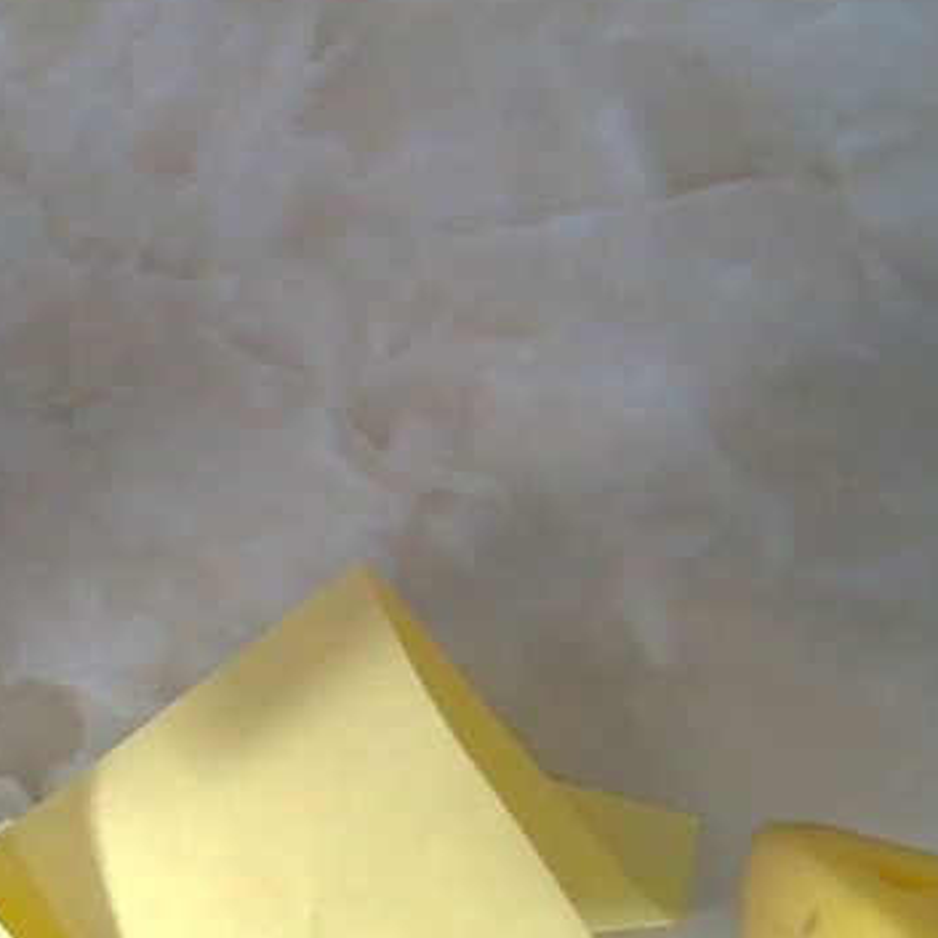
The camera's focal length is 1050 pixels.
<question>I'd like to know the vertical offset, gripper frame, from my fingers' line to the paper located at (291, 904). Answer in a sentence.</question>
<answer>Aligning the fingers with the paper located at (291, 904), as seen in the wrist camera, takes a vertical move of 6.7 cm down.</answer>
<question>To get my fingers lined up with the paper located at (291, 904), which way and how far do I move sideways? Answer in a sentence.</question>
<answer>Measured left/right from the fingertips, the paper located at (291, 904) sits 0.6 cm to the left.</answer>
